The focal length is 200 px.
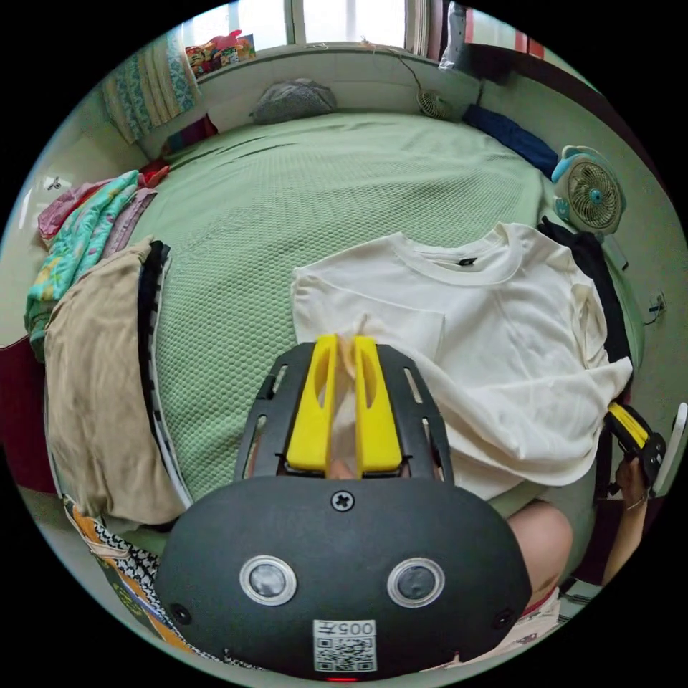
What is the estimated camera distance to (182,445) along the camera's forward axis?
14.0 centimetres

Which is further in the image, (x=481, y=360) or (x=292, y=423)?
(x=481, y=360)

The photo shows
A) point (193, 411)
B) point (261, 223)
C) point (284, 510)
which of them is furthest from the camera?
point (261, 223)

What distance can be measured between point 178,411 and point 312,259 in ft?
0.646

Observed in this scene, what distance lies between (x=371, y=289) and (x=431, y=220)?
0.141 meters

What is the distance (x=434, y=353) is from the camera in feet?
0.508

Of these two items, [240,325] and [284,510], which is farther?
[240,325]

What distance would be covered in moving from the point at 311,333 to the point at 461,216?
10.20 inches

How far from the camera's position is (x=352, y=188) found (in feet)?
0.727

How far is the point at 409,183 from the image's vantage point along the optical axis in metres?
0.228

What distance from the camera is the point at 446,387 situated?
0.146 metres

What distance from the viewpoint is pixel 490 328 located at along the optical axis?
0.162 m

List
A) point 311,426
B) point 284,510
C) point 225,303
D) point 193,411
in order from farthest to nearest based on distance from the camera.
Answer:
point 225,303 → point 193,411 → point 311,426 → point 284,510

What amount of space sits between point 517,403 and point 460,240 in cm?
19.4

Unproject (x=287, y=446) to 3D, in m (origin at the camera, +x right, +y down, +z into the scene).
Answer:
(-0.022, 0.034, 0.066)

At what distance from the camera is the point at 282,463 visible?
62mm

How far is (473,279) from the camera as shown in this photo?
170 mm

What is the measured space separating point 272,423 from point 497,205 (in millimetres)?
426

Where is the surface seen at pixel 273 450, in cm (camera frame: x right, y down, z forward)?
(-2.7, 3.5, 6.4)

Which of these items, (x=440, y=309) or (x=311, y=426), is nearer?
(x=311, y=426)

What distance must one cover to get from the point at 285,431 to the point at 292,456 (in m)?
0.010

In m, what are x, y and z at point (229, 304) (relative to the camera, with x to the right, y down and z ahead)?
(-0.113, -0.044, 0.169)

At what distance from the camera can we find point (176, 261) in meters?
0.195
